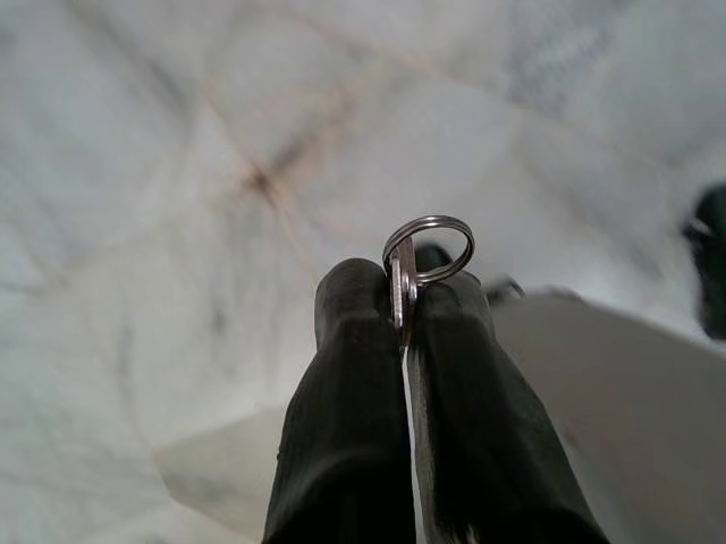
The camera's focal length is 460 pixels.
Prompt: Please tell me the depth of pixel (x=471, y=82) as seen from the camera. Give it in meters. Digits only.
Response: 0.603

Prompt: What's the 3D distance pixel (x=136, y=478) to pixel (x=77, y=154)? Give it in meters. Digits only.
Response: 0.575

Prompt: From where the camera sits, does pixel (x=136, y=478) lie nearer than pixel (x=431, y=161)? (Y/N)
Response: N

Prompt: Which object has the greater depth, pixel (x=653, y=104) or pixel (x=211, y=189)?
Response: pixel (x=211, y=189)

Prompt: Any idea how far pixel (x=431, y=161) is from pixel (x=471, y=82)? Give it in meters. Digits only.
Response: 0.113

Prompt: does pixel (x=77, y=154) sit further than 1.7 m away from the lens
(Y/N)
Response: N

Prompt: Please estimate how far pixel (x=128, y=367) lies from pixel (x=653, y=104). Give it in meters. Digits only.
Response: 0.872

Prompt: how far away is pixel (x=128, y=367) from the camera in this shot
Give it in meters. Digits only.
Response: 0.779

